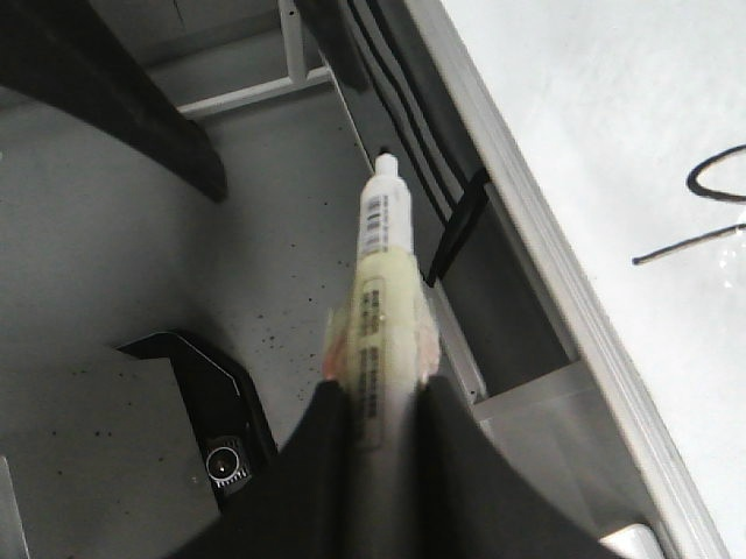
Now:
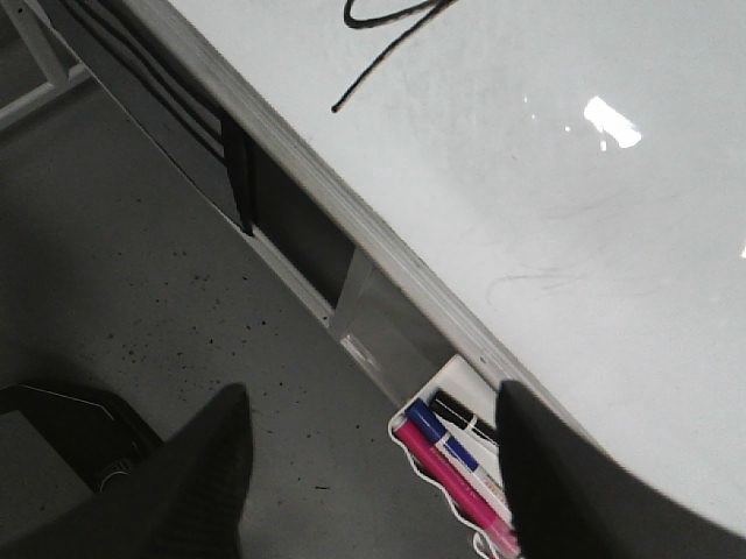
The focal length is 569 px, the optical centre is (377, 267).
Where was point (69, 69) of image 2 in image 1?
[311, 70]
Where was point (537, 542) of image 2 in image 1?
on the gripper
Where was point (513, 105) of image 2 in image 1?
out of view
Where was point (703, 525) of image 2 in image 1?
on the gripper
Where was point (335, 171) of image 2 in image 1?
[607, 320]
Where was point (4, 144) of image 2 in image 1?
[234, 117]
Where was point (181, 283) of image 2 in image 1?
[335, 291]
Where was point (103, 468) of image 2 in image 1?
[216, 438]
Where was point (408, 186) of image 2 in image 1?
[693, 373]
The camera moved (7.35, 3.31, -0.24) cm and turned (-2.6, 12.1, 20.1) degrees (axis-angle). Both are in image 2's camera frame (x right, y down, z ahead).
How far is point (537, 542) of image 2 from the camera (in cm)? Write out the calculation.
In image 1: it moves with the camera, so can't triangulate
Depth: about 9.1 cm
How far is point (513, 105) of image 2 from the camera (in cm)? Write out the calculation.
In image 1: out of view, so can't triangulate
Depth: about 24.6 cm
